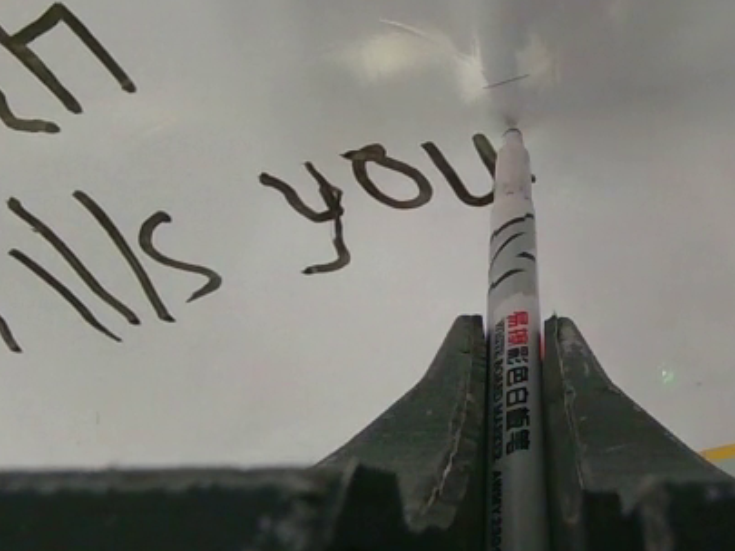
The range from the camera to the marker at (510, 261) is 5.8 inches.
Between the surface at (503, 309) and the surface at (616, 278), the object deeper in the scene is the surface at (616, 278).
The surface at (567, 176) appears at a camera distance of 7.8 inches.
